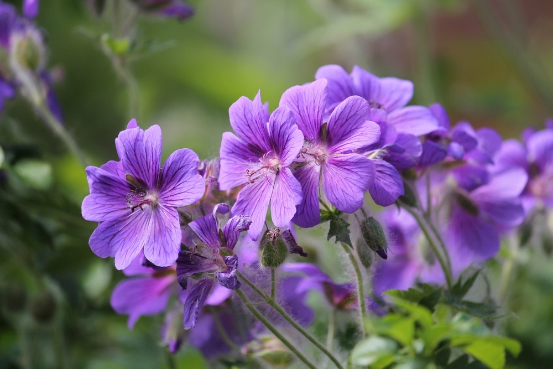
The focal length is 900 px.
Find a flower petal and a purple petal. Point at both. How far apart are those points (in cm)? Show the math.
Flower petal: at (308, 196), depth ≈ 25.4 cm
Purple petal: at (255, 203), depth ≈ 26.0 cm
Gap across the image ≈ 1.5 cm
Depth gap = 26.0 - 25.4 = 0.6 cm
Distance = √(gap across the image² + depth gap²) = √(1.5² + 0.6²) = 1.6 cm
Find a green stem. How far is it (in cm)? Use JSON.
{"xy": [359, 286], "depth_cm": 26.8}
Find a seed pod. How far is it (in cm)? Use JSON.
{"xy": [374, 236], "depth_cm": 25.9}
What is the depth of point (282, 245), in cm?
25.7
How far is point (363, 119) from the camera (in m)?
0.26
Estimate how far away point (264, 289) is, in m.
0.28
